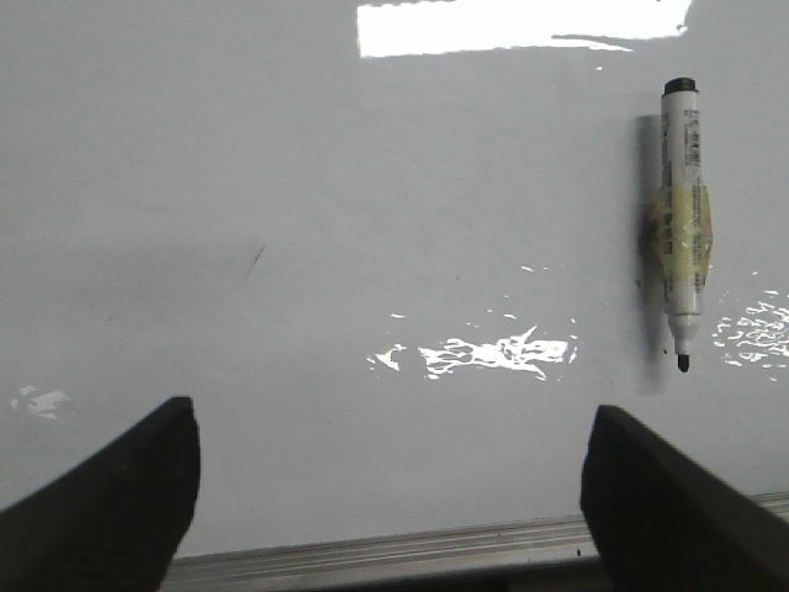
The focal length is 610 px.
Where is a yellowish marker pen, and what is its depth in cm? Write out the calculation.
Pixel: (681, 216)
Opposite edges: (674, 79), (689, 355)
Apparent span = sqrt((689 - 674)^2 + (355 - 79)^2) = 276 px
Real span: about 12.3 cm
Distance from the camera = focal length * real span / apparent span = 610 * 12.3 / 276 = 27.2 cm
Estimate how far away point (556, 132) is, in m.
0.29
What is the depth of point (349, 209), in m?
0.28
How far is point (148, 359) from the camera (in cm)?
26.9
